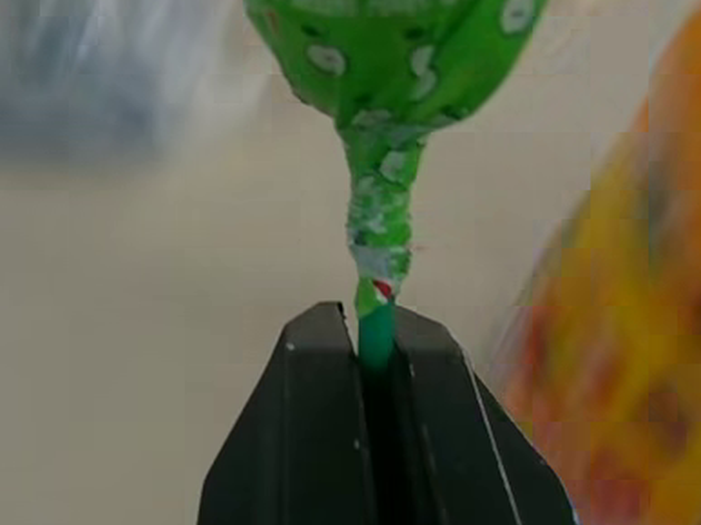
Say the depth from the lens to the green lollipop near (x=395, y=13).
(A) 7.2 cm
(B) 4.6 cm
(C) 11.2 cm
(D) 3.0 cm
(A) 7.2 cm
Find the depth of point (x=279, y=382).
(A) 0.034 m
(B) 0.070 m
(B) 0.070 m
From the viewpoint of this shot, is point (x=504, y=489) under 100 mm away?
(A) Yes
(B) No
(A) Yes
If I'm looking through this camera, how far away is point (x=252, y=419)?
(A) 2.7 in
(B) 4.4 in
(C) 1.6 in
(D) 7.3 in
(A) 2.7 in
